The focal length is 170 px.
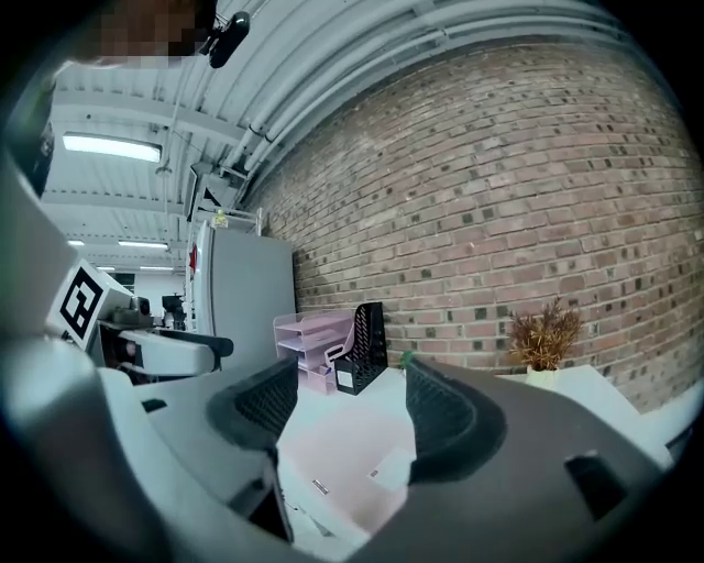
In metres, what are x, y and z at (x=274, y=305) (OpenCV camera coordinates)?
(-0.445, 0.148, 0.909)

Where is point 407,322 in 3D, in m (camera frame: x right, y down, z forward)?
(0.237, 0.181, 0.665)

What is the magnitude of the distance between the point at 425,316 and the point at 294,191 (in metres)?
1.268

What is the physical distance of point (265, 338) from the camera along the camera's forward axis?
0.832m

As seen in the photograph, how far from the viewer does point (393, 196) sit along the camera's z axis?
704mm

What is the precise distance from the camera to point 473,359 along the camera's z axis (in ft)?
1.634

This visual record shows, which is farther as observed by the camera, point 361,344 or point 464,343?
point 361,344

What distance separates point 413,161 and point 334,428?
103.0cm

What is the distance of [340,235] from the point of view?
89.4 centimetres

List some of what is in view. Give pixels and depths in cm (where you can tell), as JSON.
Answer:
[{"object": "folder", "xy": [342, 463]}, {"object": "file holder", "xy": [362, 346], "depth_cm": 69.6}]

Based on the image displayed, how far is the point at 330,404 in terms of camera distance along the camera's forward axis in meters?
0.465

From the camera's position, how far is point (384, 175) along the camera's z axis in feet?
2.389

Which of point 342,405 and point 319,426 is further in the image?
point 342,405

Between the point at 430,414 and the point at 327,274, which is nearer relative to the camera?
the point at 430,414

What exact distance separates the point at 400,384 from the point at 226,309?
841 mm

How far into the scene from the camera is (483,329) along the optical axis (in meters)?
0.486

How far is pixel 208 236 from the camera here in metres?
0.650

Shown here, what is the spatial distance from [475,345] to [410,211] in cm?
58.9
